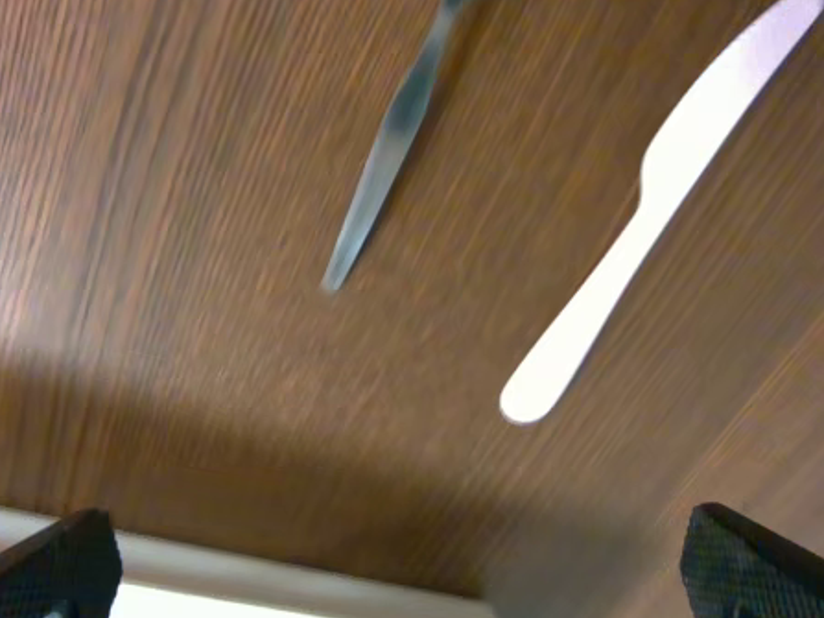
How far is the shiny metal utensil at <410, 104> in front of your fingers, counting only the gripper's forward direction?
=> 0.13 m.
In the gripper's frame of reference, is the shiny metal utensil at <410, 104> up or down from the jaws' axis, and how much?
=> Up 0.05 m.
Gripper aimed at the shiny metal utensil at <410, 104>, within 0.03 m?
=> No.
